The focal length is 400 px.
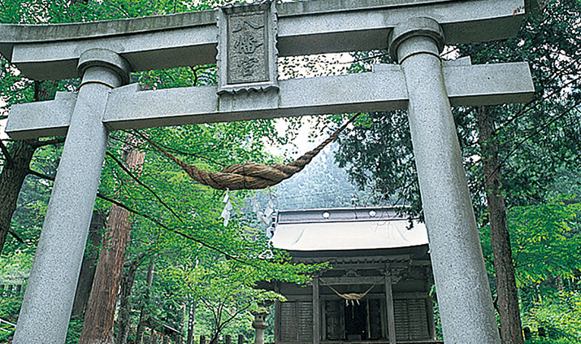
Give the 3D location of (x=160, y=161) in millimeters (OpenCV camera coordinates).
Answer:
(-3323, -269, 10167)

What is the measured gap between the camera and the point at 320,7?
3301 mm

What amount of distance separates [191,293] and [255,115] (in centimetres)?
775

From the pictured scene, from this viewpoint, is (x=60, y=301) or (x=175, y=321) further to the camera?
(x=175, y=321)

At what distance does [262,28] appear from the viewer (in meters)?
3.32

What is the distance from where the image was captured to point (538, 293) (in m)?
12.4

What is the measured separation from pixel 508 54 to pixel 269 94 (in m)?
4.41

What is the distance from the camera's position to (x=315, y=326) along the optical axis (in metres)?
10.7

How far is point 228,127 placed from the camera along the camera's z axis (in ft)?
23.5

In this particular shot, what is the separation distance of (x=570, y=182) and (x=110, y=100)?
19930 mm

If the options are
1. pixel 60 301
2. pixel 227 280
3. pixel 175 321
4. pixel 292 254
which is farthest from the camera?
pixel 175 321

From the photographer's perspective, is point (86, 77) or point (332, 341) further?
point (332, 341)

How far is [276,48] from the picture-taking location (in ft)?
10.8

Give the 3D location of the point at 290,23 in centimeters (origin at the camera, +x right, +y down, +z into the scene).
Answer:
(0, -124, 334)

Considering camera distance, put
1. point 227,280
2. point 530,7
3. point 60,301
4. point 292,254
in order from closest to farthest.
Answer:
1. point 60,301
2. point 530,7
3. point 227,280
4. point 292,254

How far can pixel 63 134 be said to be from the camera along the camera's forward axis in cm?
341

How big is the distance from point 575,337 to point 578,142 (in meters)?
5.78

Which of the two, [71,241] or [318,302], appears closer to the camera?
[71,241]

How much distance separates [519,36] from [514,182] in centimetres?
223

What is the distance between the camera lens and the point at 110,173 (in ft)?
20.0

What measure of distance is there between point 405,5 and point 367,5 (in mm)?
297

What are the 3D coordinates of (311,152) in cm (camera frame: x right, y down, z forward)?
(18, -16, 335)

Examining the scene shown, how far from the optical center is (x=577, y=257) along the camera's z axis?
734 centimetres
